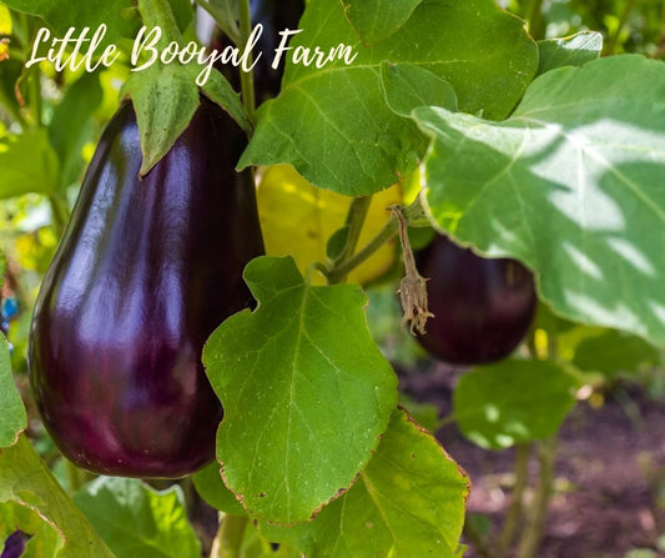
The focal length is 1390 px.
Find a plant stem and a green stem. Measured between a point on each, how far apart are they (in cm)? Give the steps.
Plant stem: at (376, 242), depth ≈ 61.5 cm
Green stem: at (353, 234), depth ≈ 66.2 cm
Difference across the image ≈ 1.1 cm
Depth difference = 66.2 - 61.5 = 4.7 cm
Straight-line distance = √(difference across the image² + depth difference²) = √(1.1² + 4.7²) = 4.8 cm
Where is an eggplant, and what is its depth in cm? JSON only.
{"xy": [145, 300], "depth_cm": 56.1}
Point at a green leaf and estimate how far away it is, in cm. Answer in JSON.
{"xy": [296, 392], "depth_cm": 56.7}
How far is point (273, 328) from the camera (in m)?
0.586
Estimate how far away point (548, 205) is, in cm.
46.5
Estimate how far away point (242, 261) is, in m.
0.587
